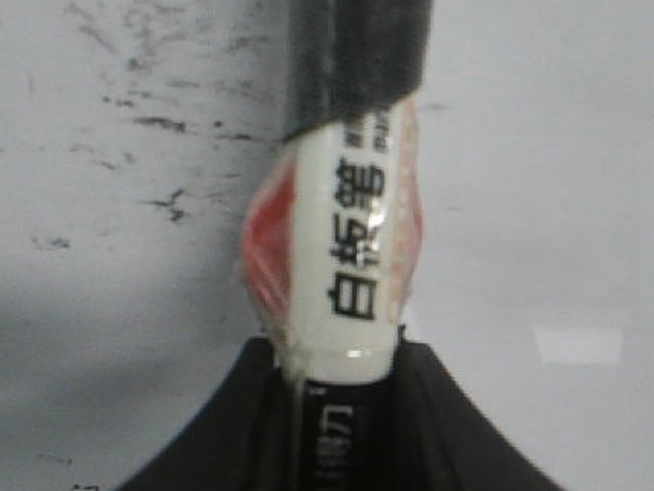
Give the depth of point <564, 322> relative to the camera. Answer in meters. 0.156 meters.
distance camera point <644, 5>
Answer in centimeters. 12.4 centimeters.
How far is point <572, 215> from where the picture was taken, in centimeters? 14.3 centimeters.
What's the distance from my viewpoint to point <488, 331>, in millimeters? 157 millimeters.
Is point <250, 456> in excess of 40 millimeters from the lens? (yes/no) Yes.
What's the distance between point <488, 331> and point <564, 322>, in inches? 0.6 inches.
